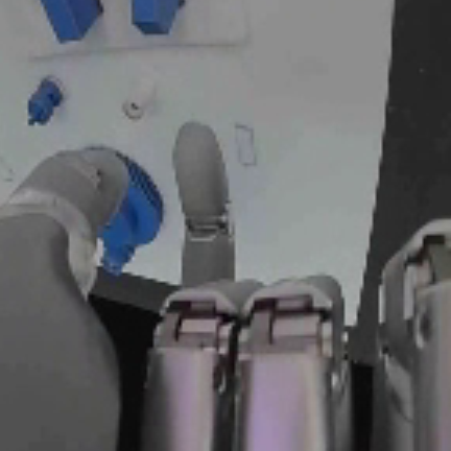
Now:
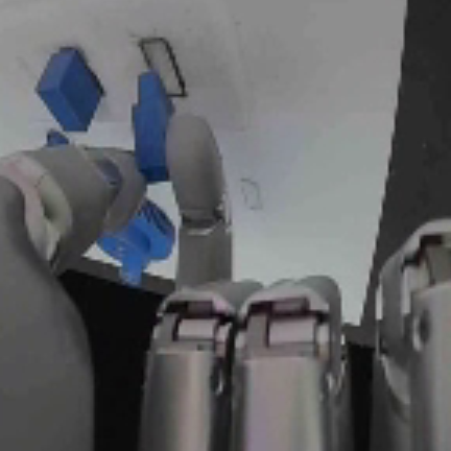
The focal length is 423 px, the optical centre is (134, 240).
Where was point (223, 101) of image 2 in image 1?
[222, 9]
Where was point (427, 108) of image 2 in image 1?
[424, 17]
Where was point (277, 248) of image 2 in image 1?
[273, 217]
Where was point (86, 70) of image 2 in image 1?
out of view
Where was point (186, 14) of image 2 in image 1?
out of view
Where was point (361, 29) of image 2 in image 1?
out of view
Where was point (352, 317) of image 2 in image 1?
[351, 314]
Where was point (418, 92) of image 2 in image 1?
out of view
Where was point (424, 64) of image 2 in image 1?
out of view
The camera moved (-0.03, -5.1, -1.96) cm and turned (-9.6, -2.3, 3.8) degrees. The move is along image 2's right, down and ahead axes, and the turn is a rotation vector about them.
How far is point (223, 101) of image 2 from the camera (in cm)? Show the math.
In image 1: (222, 9)
Lens distortion: too large to triangulate
Depth ≈ 14.6 cm
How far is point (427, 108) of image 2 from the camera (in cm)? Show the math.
In image 1: (424, 17)
Lens distortion: too large to triangulate
Depth ≈ 12.2 cm
